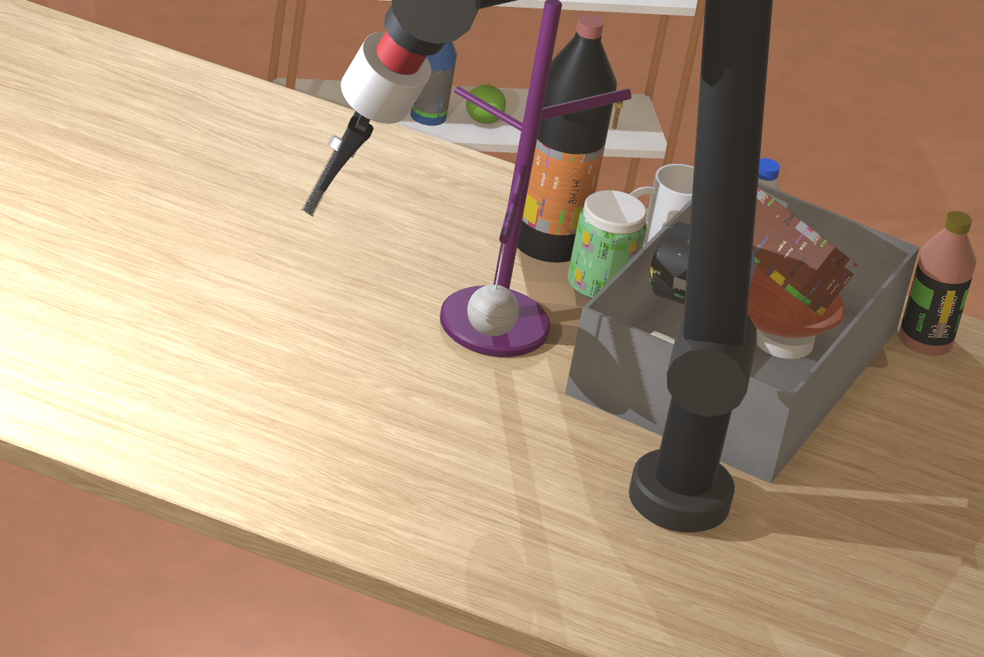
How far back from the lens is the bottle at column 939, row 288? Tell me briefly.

12.4 ft from the camera.

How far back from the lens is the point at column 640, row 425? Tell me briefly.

11.9 ft from the camera.

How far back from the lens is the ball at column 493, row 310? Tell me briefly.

11.5 ft from the camera.

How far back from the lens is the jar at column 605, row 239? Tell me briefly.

12.3 ft from the camera.

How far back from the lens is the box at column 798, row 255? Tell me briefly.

12.2 ft from the camera.

